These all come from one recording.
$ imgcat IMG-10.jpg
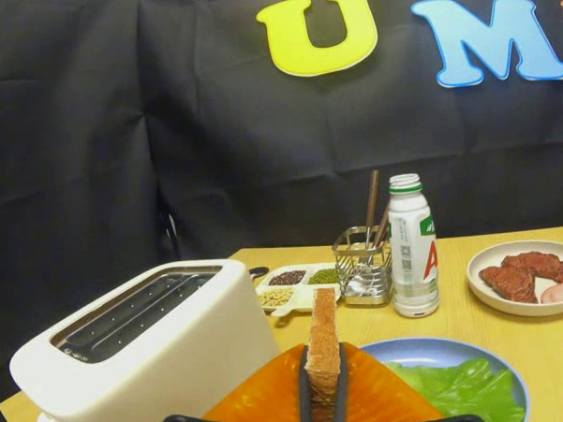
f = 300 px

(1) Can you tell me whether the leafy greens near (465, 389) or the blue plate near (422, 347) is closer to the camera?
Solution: leafy greens
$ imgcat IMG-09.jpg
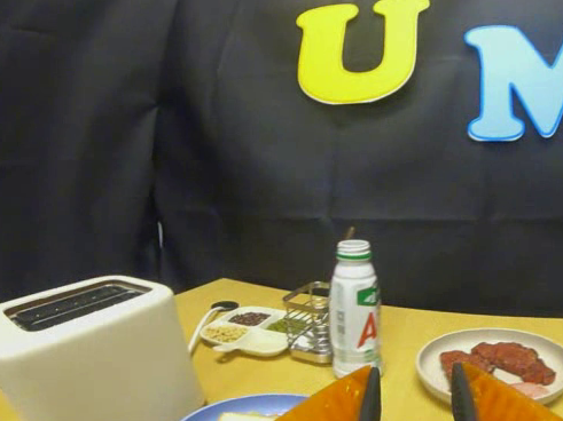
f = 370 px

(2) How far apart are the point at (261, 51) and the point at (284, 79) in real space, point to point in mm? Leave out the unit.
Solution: 132
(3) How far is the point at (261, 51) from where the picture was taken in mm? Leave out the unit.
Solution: 878
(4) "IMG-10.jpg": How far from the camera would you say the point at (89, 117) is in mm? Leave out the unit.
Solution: 721
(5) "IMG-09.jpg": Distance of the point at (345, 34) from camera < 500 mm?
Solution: no
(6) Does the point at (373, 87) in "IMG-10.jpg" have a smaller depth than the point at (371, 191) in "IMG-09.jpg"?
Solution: yes
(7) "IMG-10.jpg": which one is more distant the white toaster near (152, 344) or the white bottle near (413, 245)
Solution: white bottle
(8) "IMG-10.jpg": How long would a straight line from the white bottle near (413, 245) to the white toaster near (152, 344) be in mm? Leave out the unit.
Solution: 279
